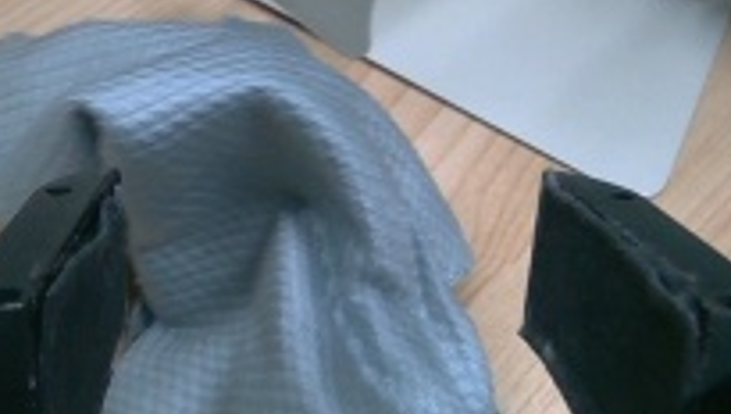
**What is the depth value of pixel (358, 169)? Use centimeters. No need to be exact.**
Approx. 12 centimeters.

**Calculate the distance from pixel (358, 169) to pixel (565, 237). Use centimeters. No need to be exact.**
Approx. 4 centimeters.

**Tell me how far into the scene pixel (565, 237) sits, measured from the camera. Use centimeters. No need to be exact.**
Approx. 9 centimeters.

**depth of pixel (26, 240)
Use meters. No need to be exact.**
Approx. 0.08 meters.

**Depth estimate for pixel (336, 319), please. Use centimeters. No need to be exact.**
Approx. 12 centimeters.

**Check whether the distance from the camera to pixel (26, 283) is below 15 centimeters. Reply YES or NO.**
YES.

